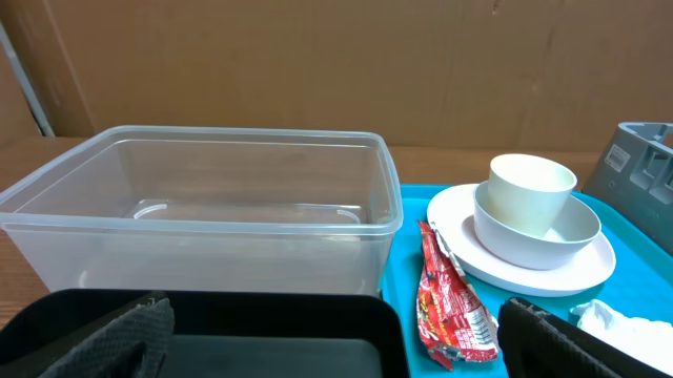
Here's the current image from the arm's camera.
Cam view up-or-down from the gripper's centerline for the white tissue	down
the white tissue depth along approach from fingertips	101 millimeters
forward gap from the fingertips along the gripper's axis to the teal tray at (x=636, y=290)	181 millimeters
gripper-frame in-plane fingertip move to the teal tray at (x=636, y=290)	right by 290 millimeters / down by 158 millimeters
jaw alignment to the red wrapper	right by 98 millimeters / down by 147 millimeters
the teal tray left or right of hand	right
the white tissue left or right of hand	right
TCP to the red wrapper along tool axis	132 millimeters
